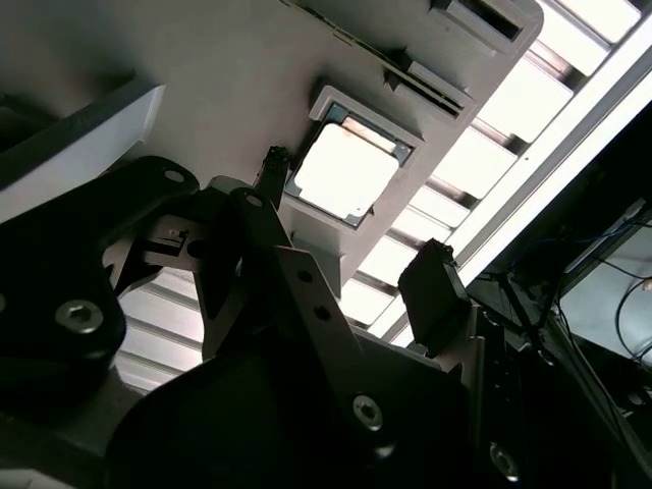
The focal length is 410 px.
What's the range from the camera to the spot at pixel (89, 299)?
about 6.5 centimeters

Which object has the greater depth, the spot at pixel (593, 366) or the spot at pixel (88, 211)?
the spot at pixel (593, 366)

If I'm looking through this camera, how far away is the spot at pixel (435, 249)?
about 14.5 centimeters

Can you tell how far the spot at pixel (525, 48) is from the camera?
about 18.3 centimeters

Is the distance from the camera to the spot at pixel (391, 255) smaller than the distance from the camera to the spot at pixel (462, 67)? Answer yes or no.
no

